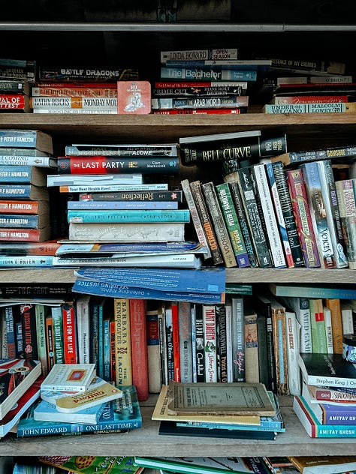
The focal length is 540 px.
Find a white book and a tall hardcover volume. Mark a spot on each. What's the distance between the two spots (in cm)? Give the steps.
White book: at (269, 215), depth ≈ 95.9 cm
Tall hardcover volume: at (318, 214), depth ≈ 94.9 cm
Gap in the image plane ≈ 8.6 cm
Depth gap = 95.9 - 94.9 = 1.0 cm
Straight-line distance = √(gap in the image plane² + depth gap²) = √(8.6² + 1.0²) = 8.7 cm
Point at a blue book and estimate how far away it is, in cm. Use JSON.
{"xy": [143, 292], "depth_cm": 92.8}
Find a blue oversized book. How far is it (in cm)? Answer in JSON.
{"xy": [106, 423], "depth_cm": 90.7}
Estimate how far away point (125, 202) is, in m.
0.96
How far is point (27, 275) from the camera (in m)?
0.94
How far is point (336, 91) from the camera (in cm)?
100.6
